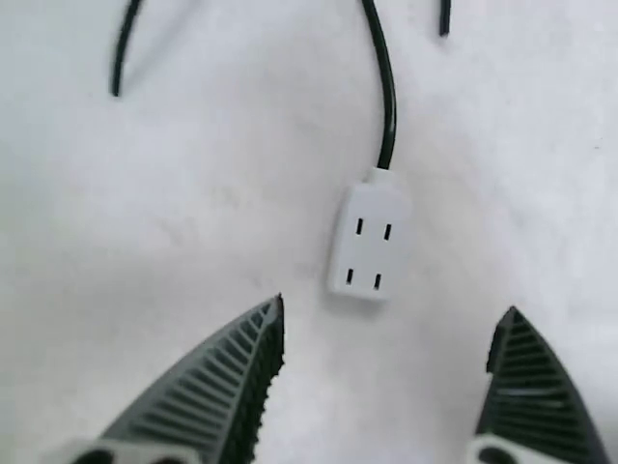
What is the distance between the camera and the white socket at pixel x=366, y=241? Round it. 7 inches
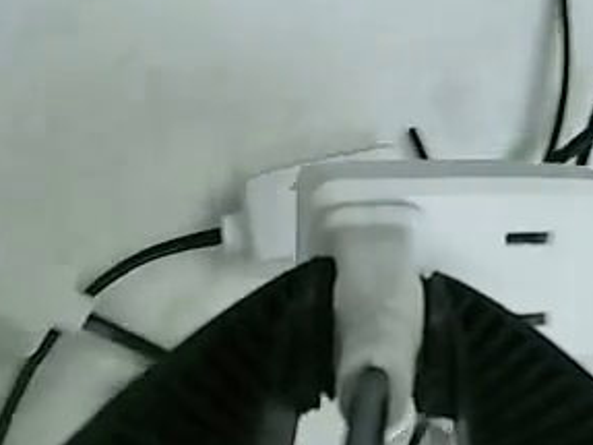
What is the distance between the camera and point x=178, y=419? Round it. 4 inches
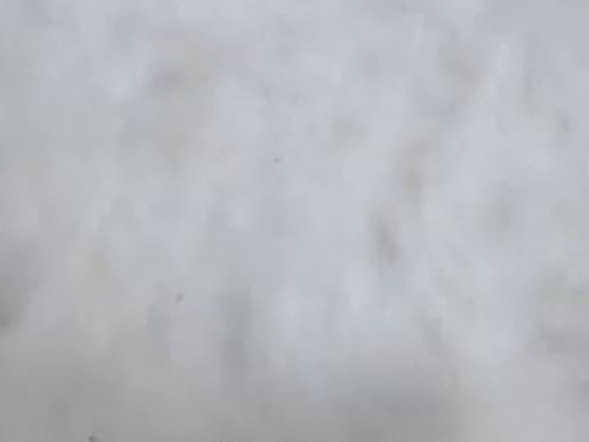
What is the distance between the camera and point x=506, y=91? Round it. 6 inches
